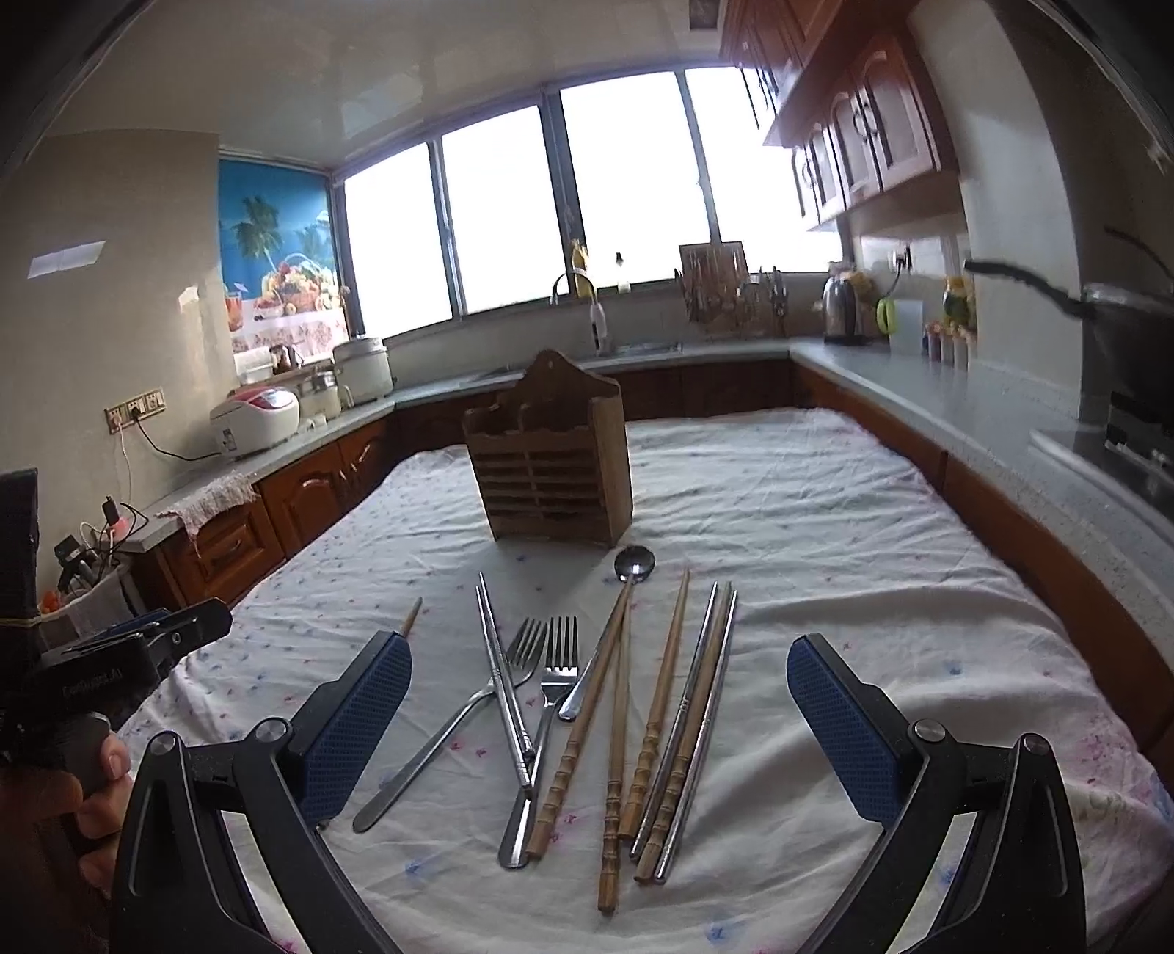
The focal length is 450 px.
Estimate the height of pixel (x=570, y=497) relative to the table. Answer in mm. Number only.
47
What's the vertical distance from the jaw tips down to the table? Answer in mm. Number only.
123
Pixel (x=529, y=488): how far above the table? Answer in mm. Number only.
56
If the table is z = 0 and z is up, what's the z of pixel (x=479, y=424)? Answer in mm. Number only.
120
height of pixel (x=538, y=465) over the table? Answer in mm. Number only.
80
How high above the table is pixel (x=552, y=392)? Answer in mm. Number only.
137
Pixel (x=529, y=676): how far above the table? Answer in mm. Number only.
0
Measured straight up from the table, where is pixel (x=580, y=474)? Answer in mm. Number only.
69
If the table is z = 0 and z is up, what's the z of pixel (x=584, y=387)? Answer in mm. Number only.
138
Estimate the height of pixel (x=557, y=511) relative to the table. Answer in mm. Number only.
33
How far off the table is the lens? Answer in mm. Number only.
208
